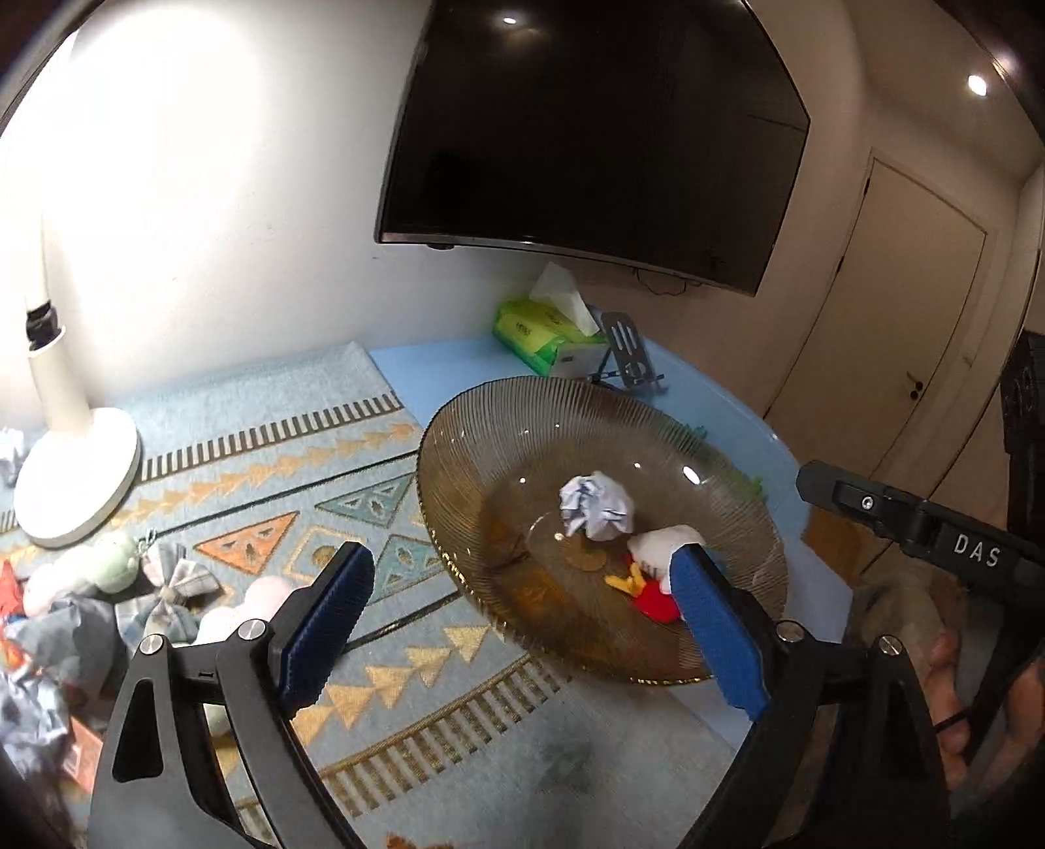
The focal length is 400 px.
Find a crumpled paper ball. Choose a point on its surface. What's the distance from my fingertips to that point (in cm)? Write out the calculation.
Where the fingertips would meet: at (517, 541), depth: about 13.1 cm
Crumpled paper ball: at (596, 507), depth: about 26.3 cm
Forward = object depth - fingertip depth = 26.3 - 13.1 = 13.2 cm
Right of the fingertips: about 5.3 cm
Down from the fingertips: about 1.3 cm
Total distance = sqrt(forward^2 + right^2 + down^2) = sqrt(13.2^2 + 5.3^2 + 1.3^2) = 14.3 cm
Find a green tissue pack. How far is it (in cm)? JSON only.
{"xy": [543, 327], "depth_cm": 47.5}
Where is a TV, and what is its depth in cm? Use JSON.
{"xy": [588, 131], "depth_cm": 30.2}
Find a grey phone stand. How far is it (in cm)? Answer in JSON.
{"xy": [624, 353], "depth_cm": 42.4}
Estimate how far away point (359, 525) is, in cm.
25.4
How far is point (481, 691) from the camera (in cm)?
18.6
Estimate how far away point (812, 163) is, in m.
0.77
